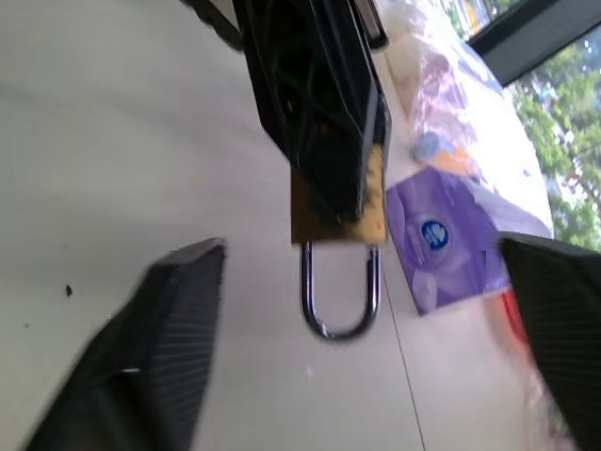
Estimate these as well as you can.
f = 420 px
Query: So how far away from us is the brass padlock located at (337, 215) in this picture?
1. 15.5 cm
2. 6.7 cm
3. 10.2 cm
4. 4.4 cm
Result: 3. 10.2 cm
Query: what is distance of the spot at pixel (518, 286) to the camera
1. 9.2 cm
2. 14.3 cm
3. 22.0 cm
Result: 1. 9.2 cm
Query: camera to the spot at pixel (340, 231) distance pls
1. 17.0 cm
2. 27.8 cm
3. 10.4 cm
Result: 3. 10.4 cm
Query: Would you say the spot at pixel (403, 269) is behind the spot at pixel (244, 4), depth-wise, from the camera's view?
1. No
2. Yes
Result: 2. Yes
